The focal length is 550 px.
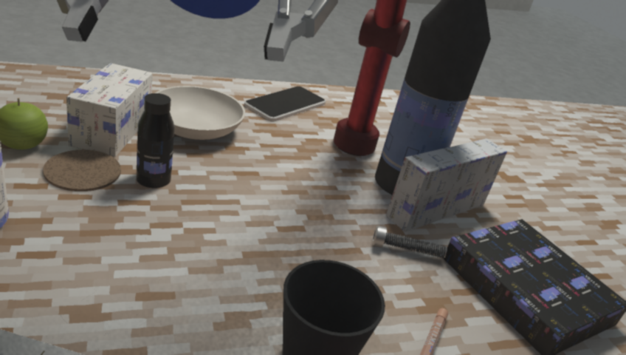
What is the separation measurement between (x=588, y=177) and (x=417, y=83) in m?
0.442

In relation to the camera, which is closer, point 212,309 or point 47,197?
point 212,309

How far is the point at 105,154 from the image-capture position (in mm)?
710

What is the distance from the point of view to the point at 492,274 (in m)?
0.610

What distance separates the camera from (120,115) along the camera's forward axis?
2.299 feet

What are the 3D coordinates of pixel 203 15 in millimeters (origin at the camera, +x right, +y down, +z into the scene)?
(-79, -116, 395)

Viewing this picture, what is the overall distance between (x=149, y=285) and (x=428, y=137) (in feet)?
1.285

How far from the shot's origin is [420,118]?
27.84 inches

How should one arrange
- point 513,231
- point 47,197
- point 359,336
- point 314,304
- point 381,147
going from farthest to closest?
point 381,147, point 513,231, point 47,197, point 314,304, point 359,336

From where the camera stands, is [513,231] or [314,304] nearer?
[314,304]

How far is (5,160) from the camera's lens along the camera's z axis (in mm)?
666

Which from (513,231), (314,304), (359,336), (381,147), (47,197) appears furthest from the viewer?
(381,147)

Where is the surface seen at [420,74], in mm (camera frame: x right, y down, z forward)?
(135, -129, 687)

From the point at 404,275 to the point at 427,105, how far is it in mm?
217

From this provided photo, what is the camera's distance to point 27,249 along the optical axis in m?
0.551

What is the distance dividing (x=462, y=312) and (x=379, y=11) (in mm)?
404

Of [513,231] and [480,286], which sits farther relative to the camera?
[513,231]

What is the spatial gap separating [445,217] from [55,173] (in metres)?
0.500

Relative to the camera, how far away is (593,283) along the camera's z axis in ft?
2.073

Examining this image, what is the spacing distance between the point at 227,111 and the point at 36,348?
0.508 m

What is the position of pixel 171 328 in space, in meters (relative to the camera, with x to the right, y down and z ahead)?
(-0.130, 0.138, 0.504)

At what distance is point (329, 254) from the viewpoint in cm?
63.7

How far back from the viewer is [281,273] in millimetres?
595
